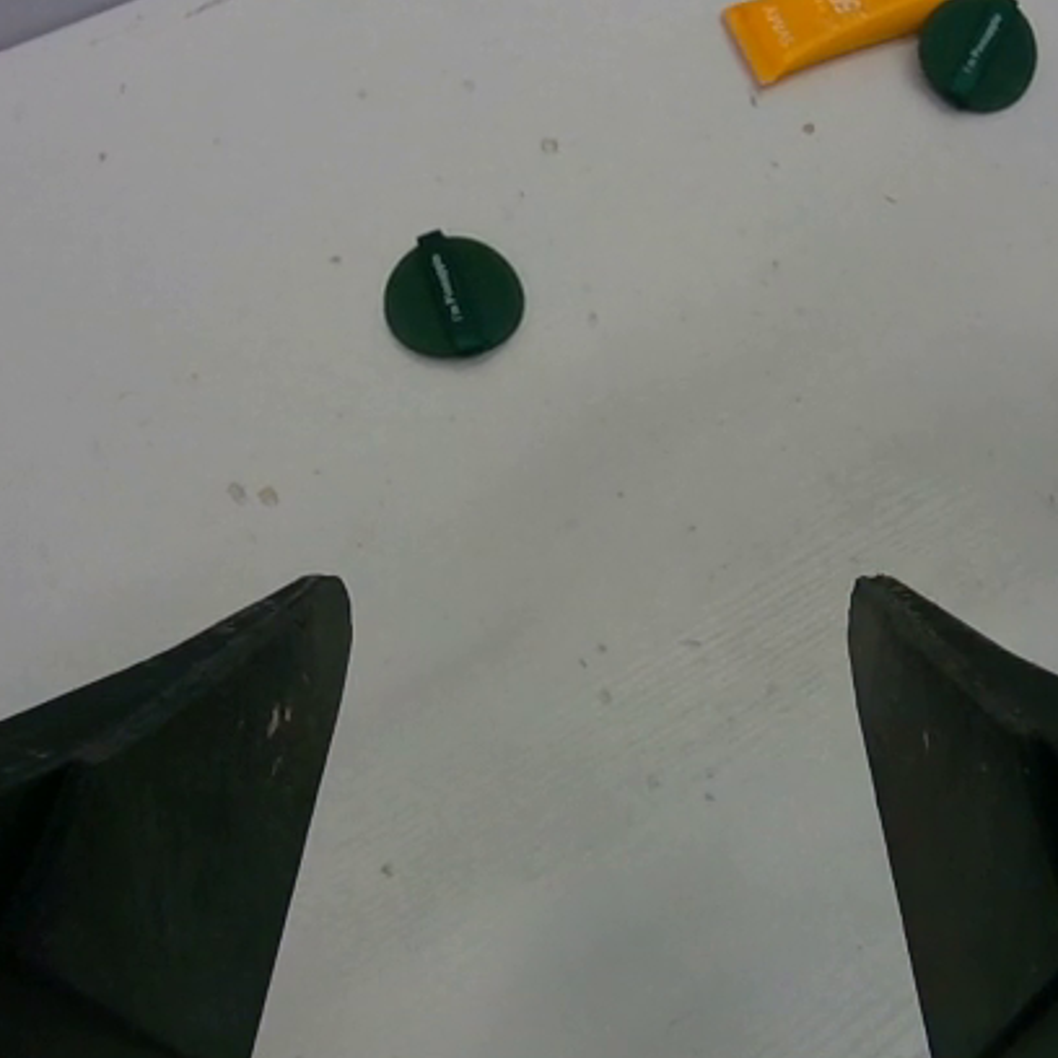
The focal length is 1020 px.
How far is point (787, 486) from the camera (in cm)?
36.0
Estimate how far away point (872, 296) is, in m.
0.390
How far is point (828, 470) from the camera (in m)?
0.363
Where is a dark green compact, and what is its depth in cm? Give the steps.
Position in the image: (452, 291)
Edge pixels: (387, 294), (522, 294)
Size in pixels = 522 - 387 = 135 px
True size ≈ 5.0 cm
Depth = focal length * true size / size in pixels = 1020 * 5.0 / 135 = 37.8 cm
